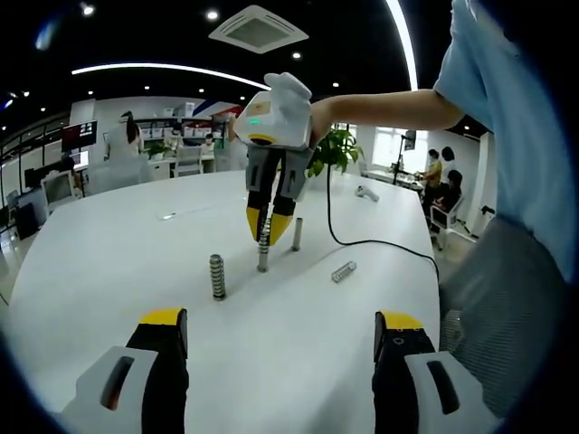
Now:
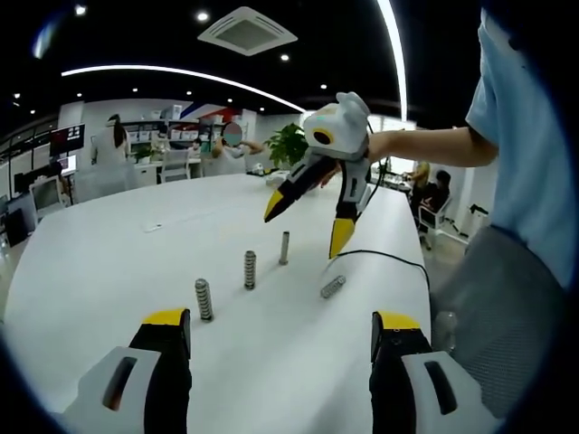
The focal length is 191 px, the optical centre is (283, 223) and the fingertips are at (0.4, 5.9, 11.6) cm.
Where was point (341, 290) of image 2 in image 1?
[351, 275]
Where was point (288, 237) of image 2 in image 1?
[301, 223]
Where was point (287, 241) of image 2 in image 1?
[300, 228]
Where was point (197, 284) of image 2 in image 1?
[212, 259]
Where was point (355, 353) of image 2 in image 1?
[361, 343]
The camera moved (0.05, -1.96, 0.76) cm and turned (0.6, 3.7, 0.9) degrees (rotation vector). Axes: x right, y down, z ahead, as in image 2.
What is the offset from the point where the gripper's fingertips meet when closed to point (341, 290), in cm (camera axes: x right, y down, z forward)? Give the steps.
Same point in image 1: (351, 275)
Lens distortion: too large to triangulate
Depth: about 26.9 cm
Right of the camera: about 8.8 cm
Down from the camera: about 10.2 cm
From the fingertips = (right, down, depth) - fingertips = (8.8, 10.2, 26.9) - (0.4, 5.9, 11.6) = (8.4, 4.3, 15.3) cm
Between the fingers? no
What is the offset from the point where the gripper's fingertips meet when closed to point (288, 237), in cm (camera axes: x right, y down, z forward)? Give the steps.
Same point in image 1: (301, 223)
Lens distortion: small
Corrected for the turn = (301, 223) rotated by (-0.6, -3.7, -0.9) degrees = (289, 225)
Shift in y = 225 - 237 = -12 px
Pixels from centre = 225 - 223 = 2 px
Depth = (focal length * move down - pixels from centre * move ahead) / shift = (191 * (-1.96) - 2 * 0.76) / (-12) = (-374.36 - 1.52) / (-12) = -375.88 / (-12) = 31.3 cm
Right of the camera: about 0.7 cm
Down from the camera: about 2.2 cm
From the fingertips = (right, down, depth) - fingertips = (0.7, 2.2, 31.3) - (0.4, 5.9, 11.6) = (0.3, -3.7, 19.7) cm
Between the fingers? no
